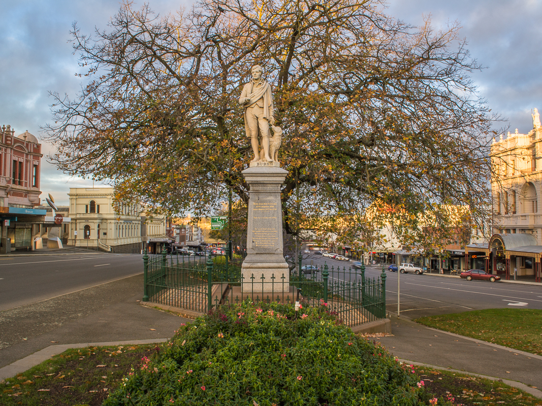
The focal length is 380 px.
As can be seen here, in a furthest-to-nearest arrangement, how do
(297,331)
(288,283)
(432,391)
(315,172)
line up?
(315,172)
(288,283)
(432,391)
(297,331)

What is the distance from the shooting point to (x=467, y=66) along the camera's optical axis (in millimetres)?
12991

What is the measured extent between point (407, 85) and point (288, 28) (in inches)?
179

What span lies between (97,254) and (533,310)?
35.9 meters

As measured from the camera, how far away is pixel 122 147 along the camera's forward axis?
41.3 feet

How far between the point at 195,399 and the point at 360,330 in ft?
18.9

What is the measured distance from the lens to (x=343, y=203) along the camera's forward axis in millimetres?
14174

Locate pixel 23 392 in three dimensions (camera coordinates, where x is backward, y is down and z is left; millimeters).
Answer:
(-4233, 2144, 2803)

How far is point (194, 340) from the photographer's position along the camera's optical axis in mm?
3847

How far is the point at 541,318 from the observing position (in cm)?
1259

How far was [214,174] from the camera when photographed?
12858 mm

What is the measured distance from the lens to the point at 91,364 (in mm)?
5189

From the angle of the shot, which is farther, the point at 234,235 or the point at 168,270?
the point at 234,235

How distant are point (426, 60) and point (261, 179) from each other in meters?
8.16

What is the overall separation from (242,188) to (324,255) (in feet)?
192

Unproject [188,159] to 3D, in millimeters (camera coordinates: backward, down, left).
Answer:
(-12663, -1480, 2775)

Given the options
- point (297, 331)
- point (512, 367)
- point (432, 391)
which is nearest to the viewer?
point (297, 331)

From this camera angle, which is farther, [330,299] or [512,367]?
[330,299]

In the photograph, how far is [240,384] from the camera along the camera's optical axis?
11.0 feet

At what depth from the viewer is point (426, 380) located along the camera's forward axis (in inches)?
201

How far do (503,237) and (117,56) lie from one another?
123 feet

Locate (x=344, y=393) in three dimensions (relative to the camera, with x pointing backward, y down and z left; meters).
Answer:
(-3.32, 1.68, -0.65)

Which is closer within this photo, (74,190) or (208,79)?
(208,79)
